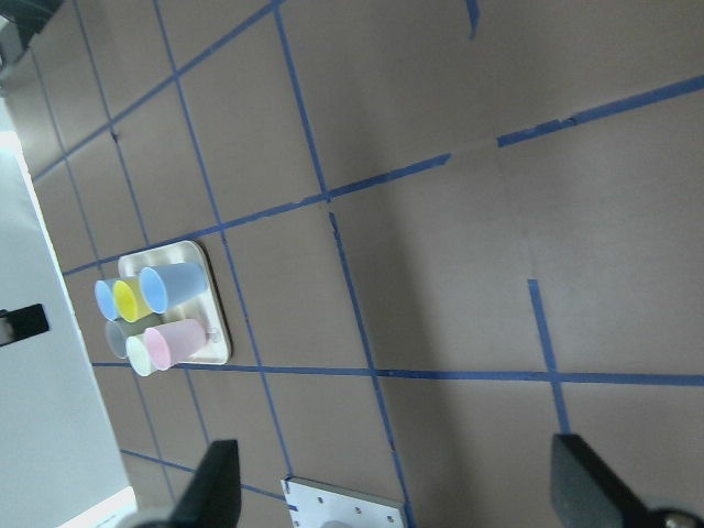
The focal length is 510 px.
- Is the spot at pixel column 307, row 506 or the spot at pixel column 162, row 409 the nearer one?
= spot at pixel column 307, row 506
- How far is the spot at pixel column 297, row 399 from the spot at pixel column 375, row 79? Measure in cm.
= 48.9
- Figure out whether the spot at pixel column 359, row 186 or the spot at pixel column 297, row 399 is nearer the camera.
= spot at pixel column 359, row 186
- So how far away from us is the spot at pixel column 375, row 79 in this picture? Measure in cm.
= 56.0
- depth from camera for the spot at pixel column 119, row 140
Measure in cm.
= 93.5
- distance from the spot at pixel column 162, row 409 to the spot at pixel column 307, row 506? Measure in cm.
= 44.3
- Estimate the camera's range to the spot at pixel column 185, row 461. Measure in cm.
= 109.7
